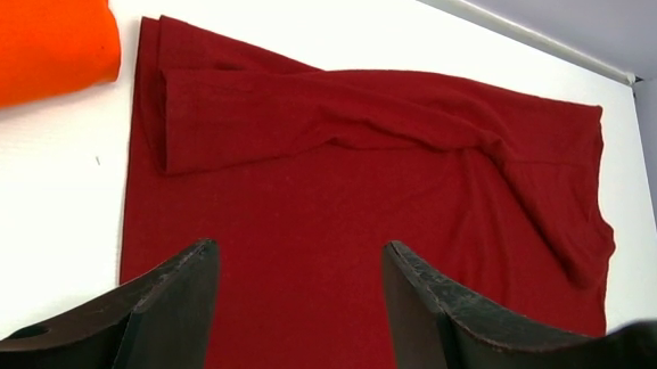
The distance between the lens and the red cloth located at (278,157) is 15.4 in.
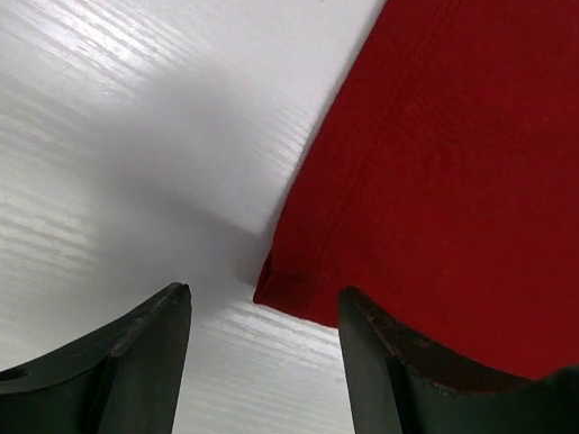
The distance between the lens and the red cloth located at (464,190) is 6.7 in.
